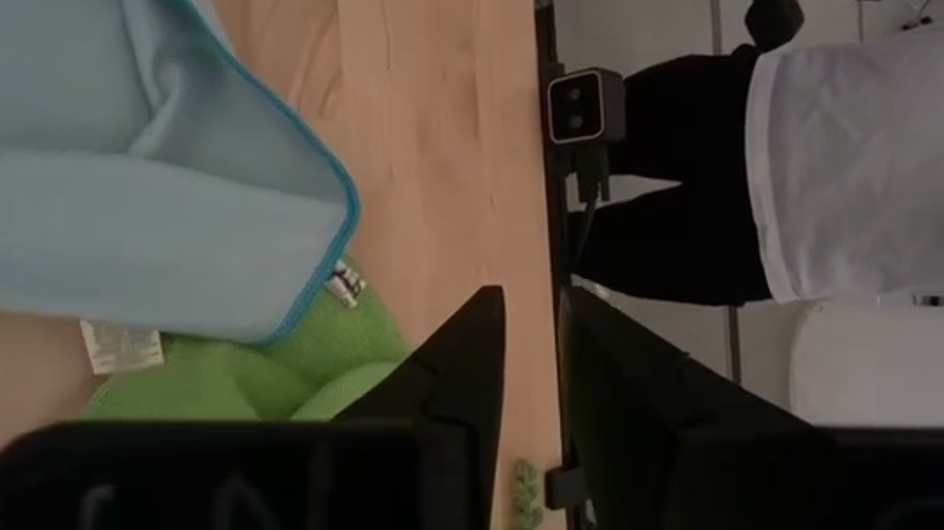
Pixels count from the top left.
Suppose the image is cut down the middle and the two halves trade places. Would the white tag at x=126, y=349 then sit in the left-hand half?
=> No
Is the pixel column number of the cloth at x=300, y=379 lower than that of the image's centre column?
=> Yes
